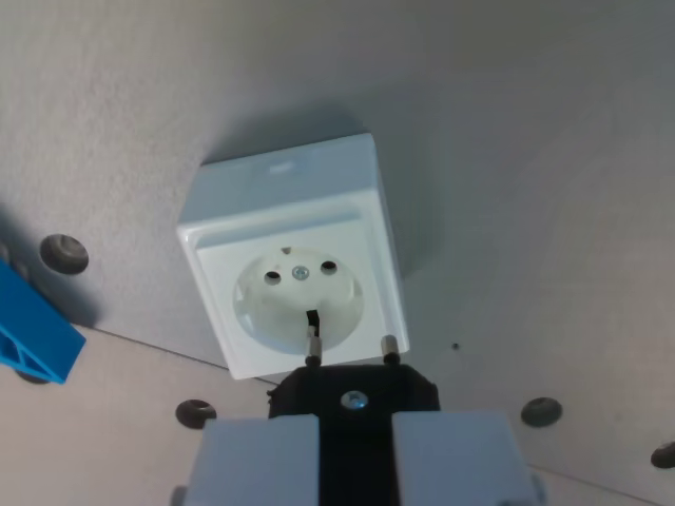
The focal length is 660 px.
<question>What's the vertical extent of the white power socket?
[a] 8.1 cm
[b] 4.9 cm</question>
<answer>b</answer>
